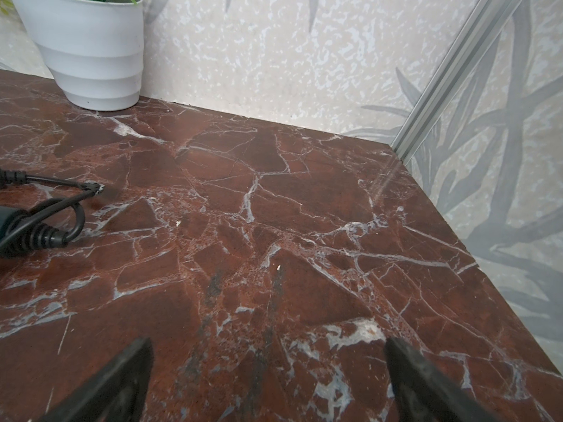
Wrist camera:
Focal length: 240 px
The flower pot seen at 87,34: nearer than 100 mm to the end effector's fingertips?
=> nope
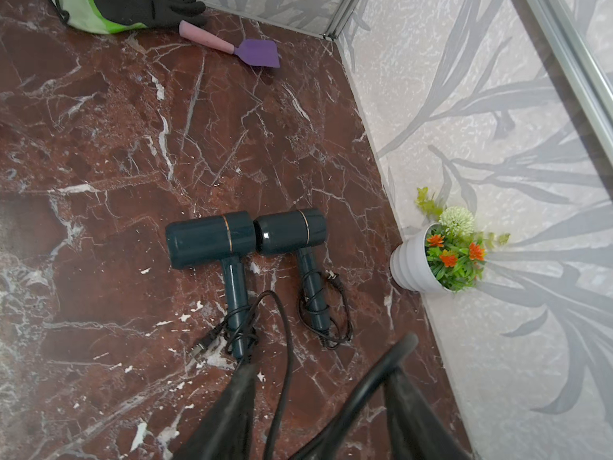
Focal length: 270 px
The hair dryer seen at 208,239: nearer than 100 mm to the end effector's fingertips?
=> nope
